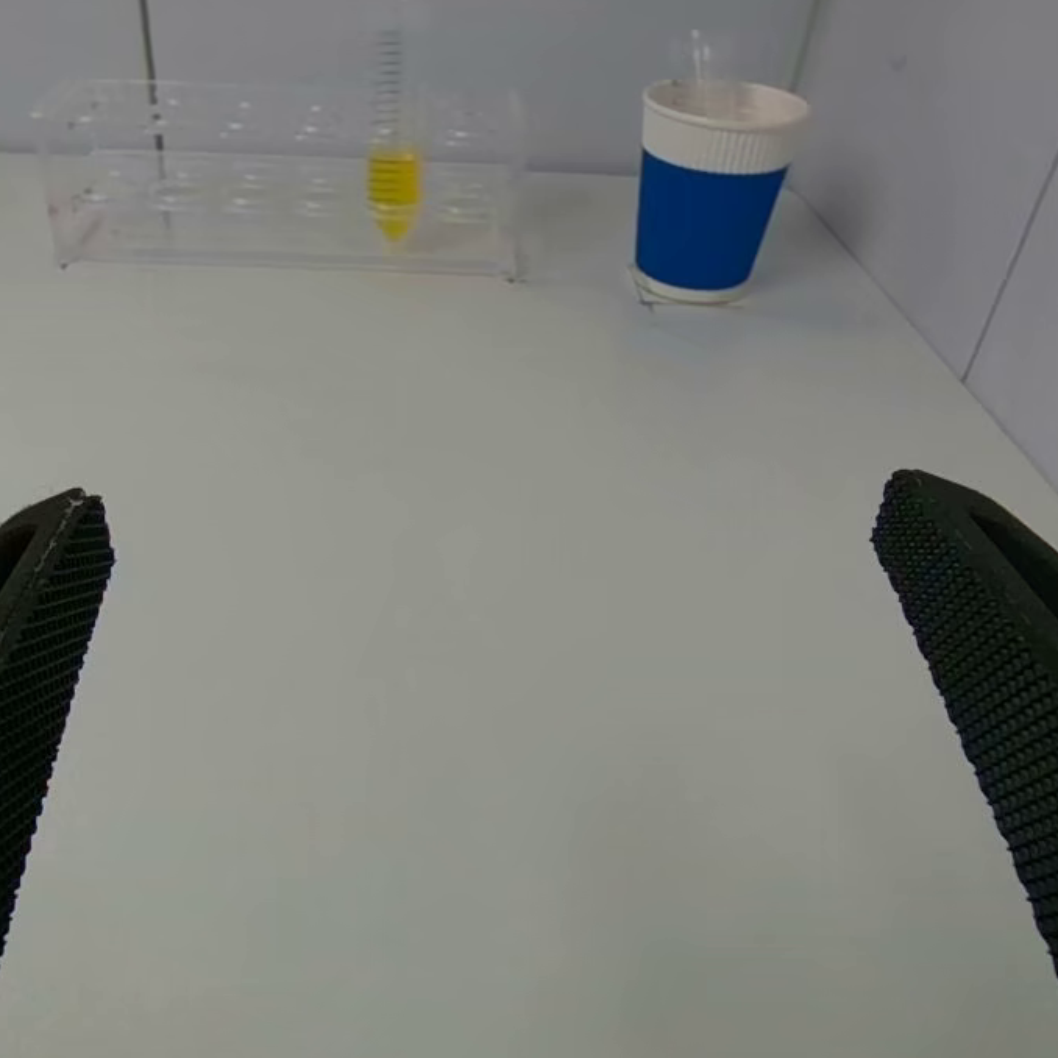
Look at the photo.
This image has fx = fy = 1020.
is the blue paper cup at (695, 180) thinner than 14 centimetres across Yes
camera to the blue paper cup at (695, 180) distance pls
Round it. The depth is 18 inches.
